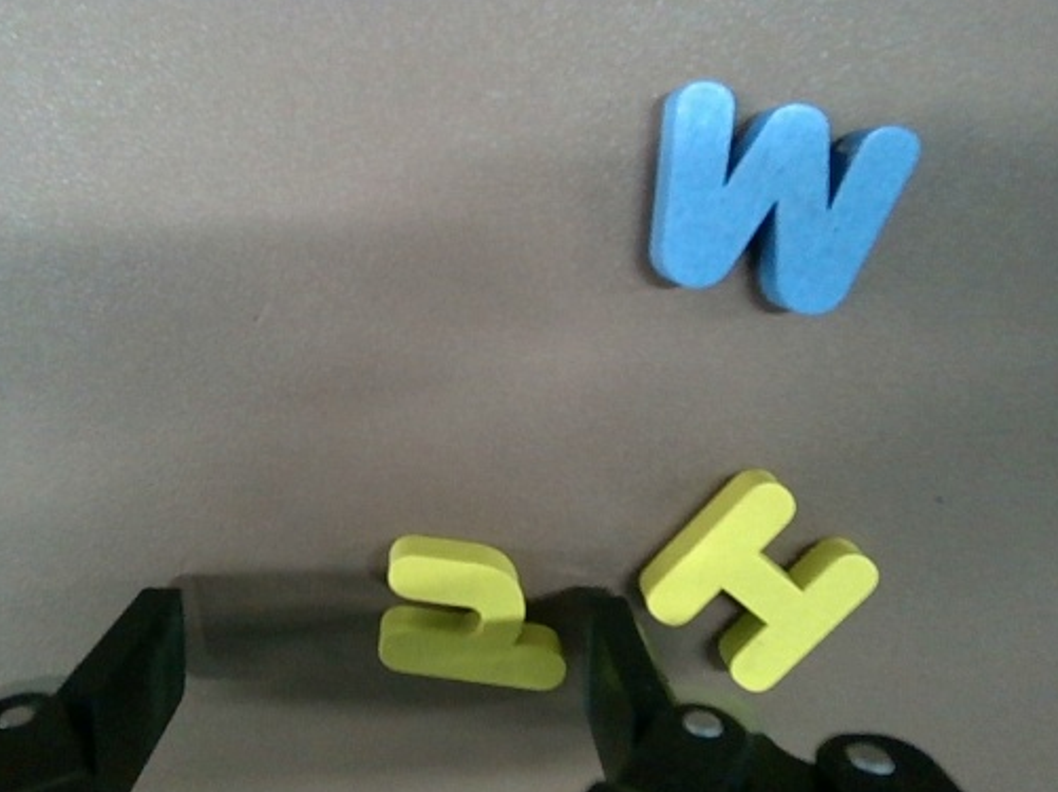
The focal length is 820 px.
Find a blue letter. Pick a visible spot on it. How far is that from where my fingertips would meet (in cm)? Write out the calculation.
Where the fingertips would meet: at (384, 646), depth ~ 16.4 cm
Blue letter: at (824, 199), depth ~ 12.7 cm
Forward = object depth - fingertip depth = 12.7 - 16.4 = -3.7 cm
Right of the fingertips ~ 7.1 cm
Down from the fingertips ~ -8.4 cm
Distance = sqrt(forward**2 + right**2 + down**2) = sqrt((-3.7)**2 + 7.1**2 + (-8.4)**2) = 11.6 cm
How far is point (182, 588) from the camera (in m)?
0.151
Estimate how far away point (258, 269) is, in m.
0.138
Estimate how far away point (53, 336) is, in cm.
14.1
